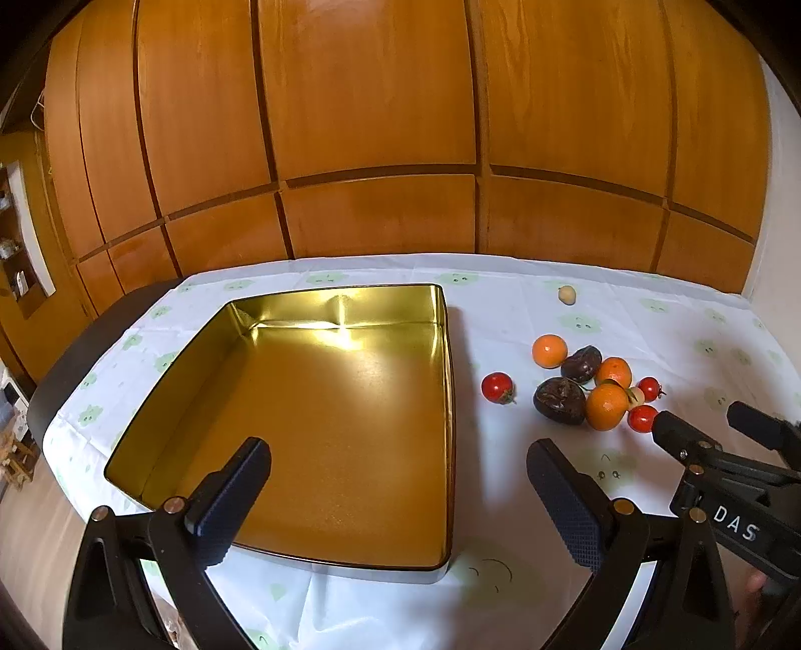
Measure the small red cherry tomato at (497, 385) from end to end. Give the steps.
Actual size ≈ 2.7 cm
Edge pixels: (497, 372), (497, 403)
Size in the image = 403 - 372 = 31 px
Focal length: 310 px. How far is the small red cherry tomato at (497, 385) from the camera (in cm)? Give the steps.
Distance from the camera = focal length · actual size / size in the image = 310 · 2.7 / 31 = 27.0 cm
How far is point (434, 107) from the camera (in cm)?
38.3
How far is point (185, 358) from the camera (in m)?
0.280
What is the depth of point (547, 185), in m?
0.431
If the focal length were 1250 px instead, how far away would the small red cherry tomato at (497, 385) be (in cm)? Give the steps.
Distance from the camera = focal length · actual size / size in the image = 1250 · 2.7 / 31 = 108.9 cm
